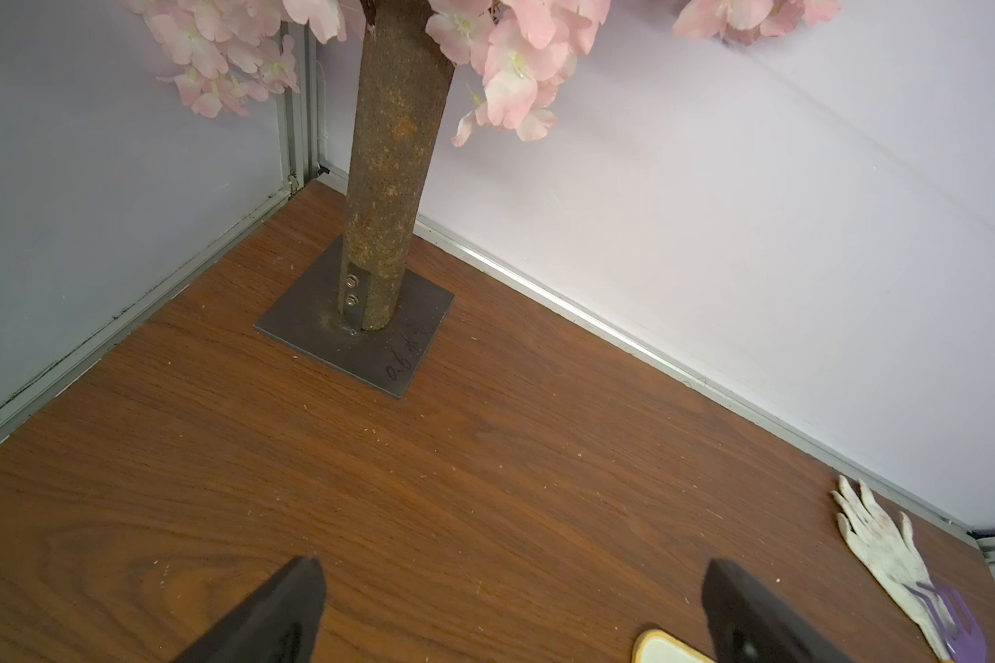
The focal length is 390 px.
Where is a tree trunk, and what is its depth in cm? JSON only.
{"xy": [405, 75], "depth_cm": 21.0}
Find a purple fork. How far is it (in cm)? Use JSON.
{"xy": [957, 640], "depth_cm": 46.4}
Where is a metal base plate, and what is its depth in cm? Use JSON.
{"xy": [379, 357], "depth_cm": 37.5}
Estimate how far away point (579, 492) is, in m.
0.38
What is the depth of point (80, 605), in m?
0.22
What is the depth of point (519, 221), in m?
0.48
